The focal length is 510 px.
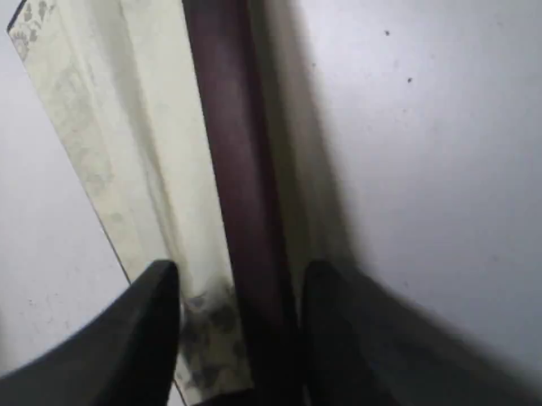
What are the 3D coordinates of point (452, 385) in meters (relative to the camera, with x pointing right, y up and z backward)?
(0.023, -0.023, -0.069)

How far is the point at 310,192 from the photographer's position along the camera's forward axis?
12.6cm

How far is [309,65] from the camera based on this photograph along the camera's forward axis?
125 millimetres

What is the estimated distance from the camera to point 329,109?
12.2cm

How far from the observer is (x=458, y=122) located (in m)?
0.10

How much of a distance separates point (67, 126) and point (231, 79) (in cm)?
12.2

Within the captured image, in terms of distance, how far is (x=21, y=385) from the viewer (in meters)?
0.06

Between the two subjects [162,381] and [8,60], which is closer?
[162,381]

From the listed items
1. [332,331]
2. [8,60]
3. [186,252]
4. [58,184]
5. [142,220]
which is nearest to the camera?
[332,331]

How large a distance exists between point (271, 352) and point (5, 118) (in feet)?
0.69

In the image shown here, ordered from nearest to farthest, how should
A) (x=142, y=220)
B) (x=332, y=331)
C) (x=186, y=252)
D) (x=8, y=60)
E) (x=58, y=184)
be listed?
1. (x=332, y=331)
2. (x=186, y=252)
3. (x=142, y=220)
4. (x=58, y=184)
5. (x=8, y=60)

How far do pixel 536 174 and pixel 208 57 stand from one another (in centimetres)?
6.8

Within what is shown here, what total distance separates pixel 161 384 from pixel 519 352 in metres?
0.07

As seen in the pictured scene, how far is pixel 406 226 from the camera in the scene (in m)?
0.11

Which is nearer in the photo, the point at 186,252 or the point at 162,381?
the point at 162,381

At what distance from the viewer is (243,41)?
11.0 cm

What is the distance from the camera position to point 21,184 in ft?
0.79

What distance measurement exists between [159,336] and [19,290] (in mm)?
178

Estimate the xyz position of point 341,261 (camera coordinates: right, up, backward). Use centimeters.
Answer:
(1.6, -1.3, -12.0)

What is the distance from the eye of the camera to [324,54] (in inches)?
4.80

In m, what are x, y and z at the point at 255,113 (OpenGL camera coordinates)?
(-0.003, 0.020, -0.110)

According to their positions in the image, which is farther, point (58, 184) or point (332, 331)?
point (58, 184)

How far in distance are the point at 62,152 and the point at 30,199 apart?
0.04 m
